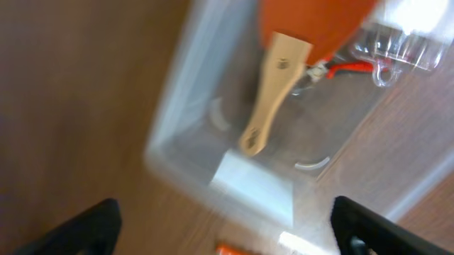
If the gripper slid straight sideways into the wooden handle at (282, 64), which side of the wooden handle, as the camera sees it, would not take the hit, right or left?
Right.
Would shifting the gripper to the right, as the camera sees it, shrink its sideways misalignment with the orange scraper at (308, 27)?
Yes.
If I draw an arrow from the orange scraper to the gripper, does it point left or right?
Left.
Suppose a grasp at the current spot misses the wooden handle. Seen from the camera, which side of the empty grasp is the wooden handle on, left or right?
Right.
